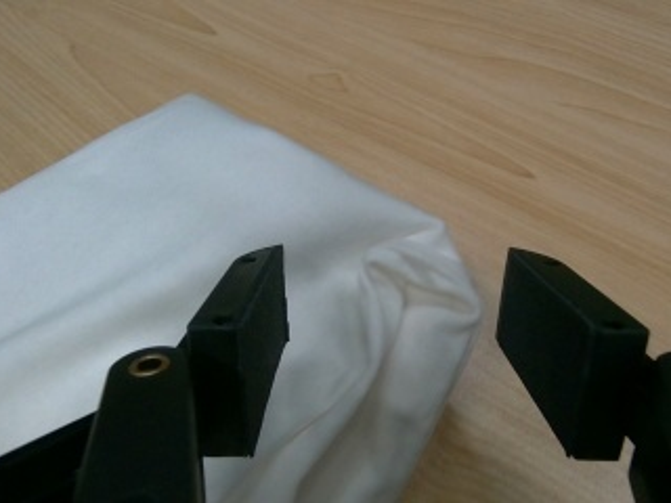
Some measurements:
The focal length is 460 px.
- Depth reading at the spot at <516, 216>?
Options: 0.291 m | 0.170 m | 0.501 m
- 0.170 m
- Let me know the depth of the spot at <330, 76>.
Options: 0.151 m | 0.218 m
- 0.218 m
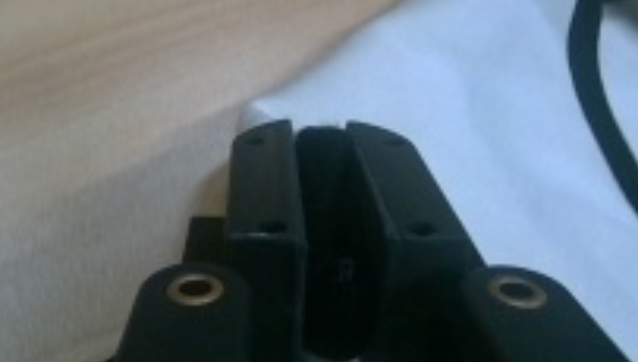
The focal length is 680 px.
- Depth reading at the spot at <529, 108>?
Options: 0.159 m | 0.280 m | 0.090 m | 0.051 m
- 0.159 m
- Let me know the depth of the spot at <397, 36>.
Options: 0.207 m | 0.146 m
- 0.146 m
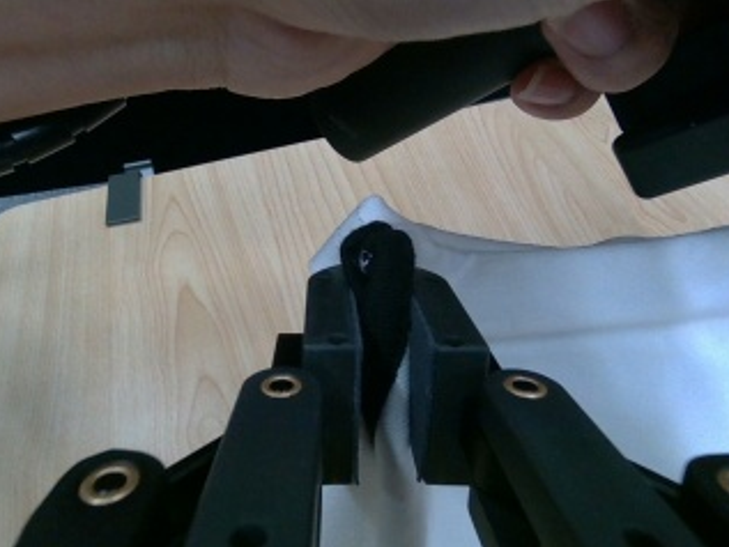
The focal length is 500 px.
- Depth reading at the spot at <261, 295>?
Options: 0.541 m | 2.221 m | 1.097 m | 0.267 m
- 0.267 m
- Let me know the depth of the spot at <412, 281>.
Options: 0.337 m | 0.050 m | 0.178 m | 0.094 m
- 0.094 m
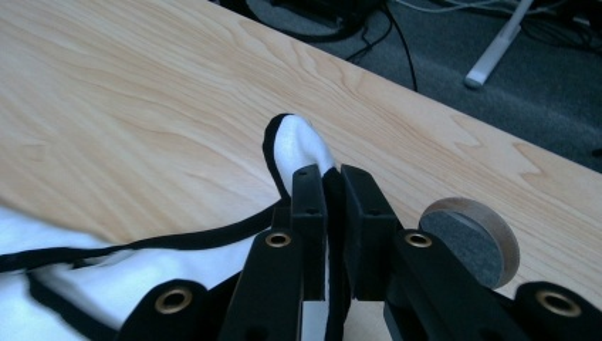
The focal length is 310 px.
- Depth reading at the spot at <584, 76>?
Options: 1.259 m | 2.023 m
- 1.259 m
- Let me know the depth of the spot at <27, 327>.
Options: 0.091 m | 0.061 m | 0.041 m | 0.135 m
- 0.135 m
